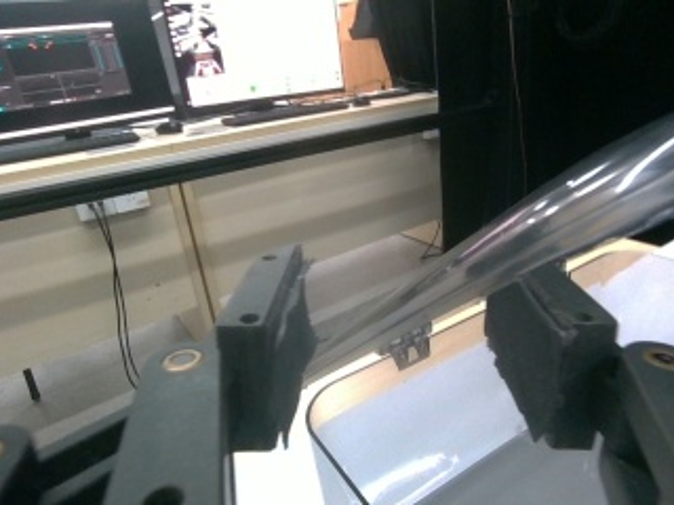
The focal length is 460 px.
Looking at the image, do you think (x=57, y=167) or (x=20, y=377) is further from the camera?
(x=20, y=377)

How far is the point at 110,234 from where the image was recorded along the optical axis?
1.209 metres

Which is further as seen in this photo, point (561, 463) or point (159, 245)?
point (159, 245)

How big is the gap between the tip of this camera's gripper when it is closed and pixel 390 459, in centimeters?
15.0

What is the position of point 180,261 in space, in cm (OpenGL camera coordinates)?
(-45.4, -2.8, -134.2)

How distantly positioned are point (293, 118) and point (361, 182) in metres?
0.320

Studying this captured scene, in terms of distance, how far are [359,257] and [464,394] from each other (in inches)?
73.92

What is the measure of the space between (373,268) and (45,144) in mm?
1271

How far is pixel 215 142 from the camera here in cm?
125.6

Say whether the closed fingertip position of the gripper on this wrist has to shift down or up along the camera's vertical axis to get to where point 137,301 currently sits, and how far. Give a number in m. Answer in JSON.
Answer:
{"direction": "down", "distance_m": 0.132}

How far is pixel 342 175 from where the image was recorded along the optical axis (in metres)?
1.554

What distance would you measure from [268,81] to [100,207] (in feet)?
2.494

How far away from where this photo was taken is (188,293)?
1.386m

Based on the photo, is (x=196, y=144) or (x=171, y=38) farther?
(x=171, y=38)

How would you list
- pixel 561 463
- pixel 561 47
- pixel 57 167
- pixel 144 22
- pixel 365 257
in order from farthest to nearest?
pixel 365 257 → pixel 144 22 → pixel 561 47 → pixel 57 167 → pixel 561 463

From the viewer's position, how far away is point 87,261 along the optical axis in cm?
119.9

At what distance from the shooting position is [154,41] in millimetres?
1435

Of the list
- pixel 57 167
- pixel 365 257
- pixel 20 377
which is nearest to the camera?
pixel 57 167

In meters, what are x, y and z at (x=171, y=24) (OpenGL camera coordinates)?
(-0.515, 0.714, -1.438)

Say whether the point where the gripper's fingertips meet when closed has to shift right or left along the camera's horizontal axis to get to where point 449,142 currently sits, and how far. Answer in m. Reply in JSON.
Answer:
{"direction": "right", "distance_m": 0.307}

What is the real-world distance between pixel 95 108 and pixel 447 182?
109.4cm

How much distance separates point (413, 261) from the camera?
2.031 m

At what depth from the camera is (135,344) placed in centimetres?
158.5

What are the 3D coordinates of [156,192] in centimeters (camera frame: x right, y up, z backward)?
(-48.4, 16.2, -124.6)

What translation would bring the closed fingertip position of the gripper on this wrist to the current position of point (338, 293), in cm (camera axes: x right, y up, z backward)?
(-0.8, -15.9, -174.4)

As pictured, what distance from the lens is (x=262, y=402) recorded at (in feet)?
0.252

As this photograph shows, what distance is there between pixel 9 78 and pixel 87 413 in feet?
3.254
